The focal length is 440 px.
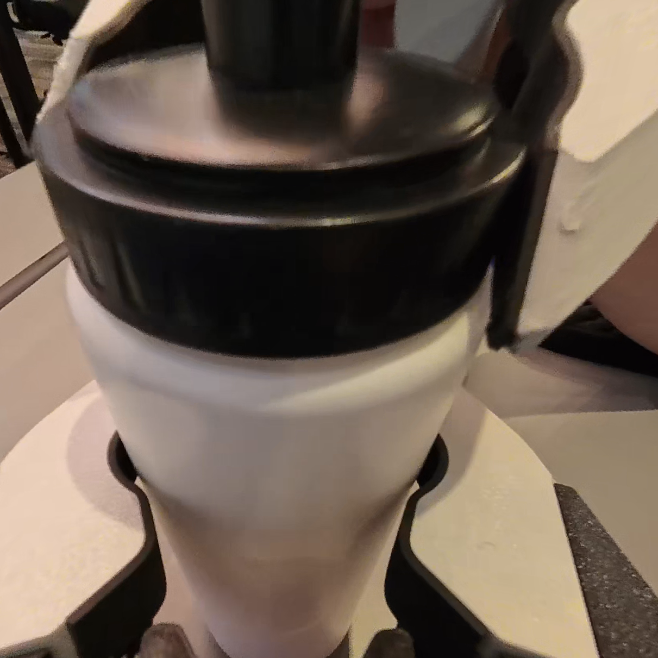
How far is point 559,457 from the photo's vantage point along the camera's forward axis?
0.28m

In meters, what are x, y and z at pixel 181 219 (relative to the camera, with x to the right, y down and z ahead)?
(-0.014, -0.010, 0.041)

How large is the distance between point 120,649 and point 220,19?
0.285 feet

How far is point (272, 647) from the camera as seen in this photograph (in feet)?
0.39

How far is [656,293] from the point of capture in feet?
1.01

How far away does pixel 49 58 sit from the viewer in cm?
388.3

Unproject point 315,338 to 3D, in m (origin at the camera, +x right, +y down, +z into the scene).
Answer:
(-0.002, 0.002, 0.048)

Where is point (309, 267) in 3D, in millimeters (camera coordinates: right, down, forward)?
(-2, -5, 44)

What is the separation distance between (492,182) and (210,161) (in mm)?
30

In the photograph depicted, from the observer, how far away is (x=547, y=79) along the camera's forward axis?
0.07 meters

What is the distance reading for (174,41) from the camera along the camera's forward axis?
8.7 cm

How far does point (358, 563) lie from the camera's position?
9.6 centimetres

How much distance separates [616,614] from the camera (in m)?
0.06

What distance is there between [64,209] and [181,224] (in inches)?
0.65

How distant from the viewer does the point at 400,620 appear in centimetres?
7.1
